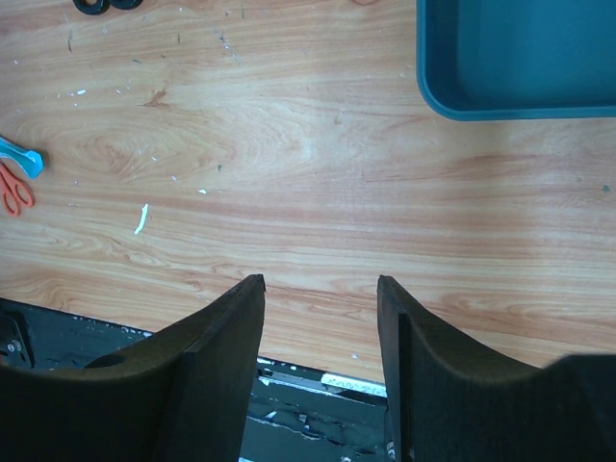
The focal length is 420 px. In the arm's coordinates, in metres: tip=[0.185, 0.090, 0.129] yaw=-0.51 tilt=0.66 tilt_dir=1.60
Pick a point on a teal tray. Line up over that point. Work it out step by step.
Teal tray: at (522, 58)
Where the gripper would land: (397, 206)
Gap right in the picture ≈ 0.060 m
Gap up in the picture ≈ 0.083 m
Picture right, in the arm's axes = (cos(yaw), sin(yaw)) = (cos(-0.51), sin(-0.51)) = (0.873, -0.488)
Picture up, in the arm's axes = (-sin(yaw), cos(yaw)) = (0.488, 0.873)
Move = gap right * picture right + gap up * picture up = 0.060 * (0.873, -0.488) + 0.083 * (0.488, 0.873) = (0.093, 0.043) m
New position = tip + move = (0.185, 0.090) + (0.093, 0.043) = (0.278, 0.133) m
Distance to move = sqrt(0.093^2 + 0.043^2) = 0.102 m
Lined up before the move (within 0.02 m)? 0.102 >= 0.02, so no
